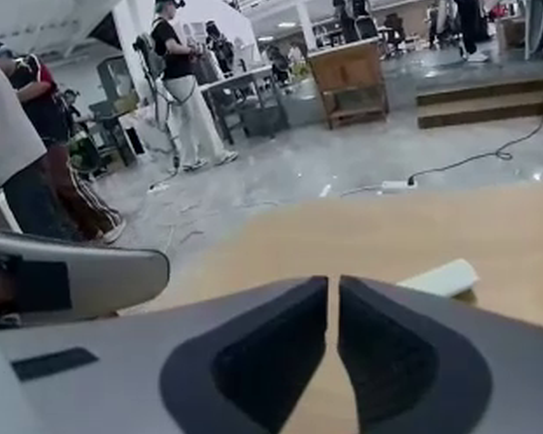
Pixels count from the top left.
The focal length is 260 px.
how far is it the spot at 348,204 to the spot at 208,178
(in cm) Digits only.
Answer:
196.7
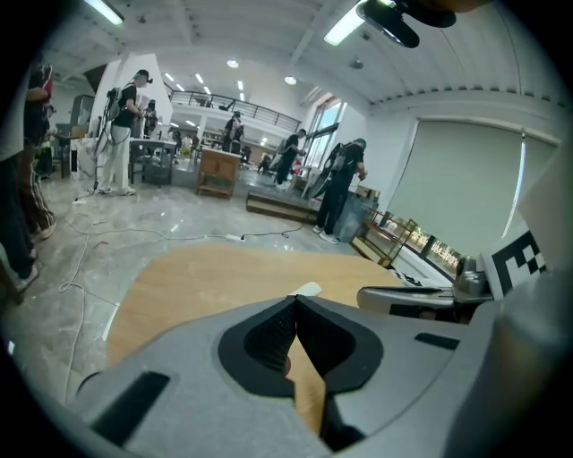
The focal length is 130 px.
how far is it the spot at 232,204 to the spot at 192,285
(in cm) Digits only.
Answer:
200.4
